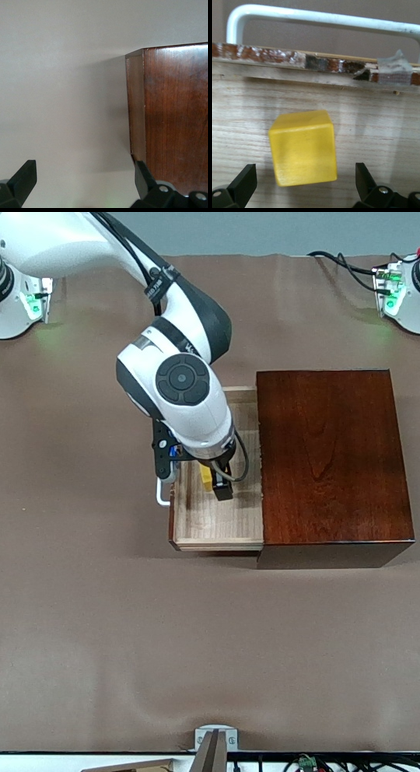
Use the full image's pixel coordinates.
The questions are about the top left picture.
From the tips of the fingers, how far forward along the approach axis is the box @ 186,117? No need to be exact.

0.19 metres

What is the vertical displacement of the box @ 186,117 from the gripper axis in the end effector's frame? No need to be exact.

0.02 metres up

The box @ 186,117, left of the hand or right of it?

Right

